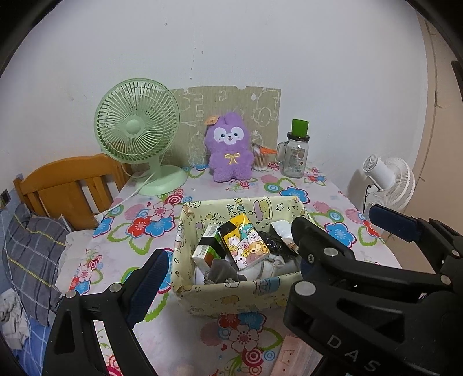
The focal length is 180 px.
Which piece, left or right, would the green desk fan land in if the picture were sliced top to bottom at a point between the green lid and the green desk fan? left
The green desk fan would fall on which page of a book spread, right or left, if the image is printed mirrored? right
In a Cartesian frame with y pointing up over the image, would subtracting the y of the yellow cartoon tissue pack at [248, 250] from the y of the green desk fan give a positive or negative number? positive
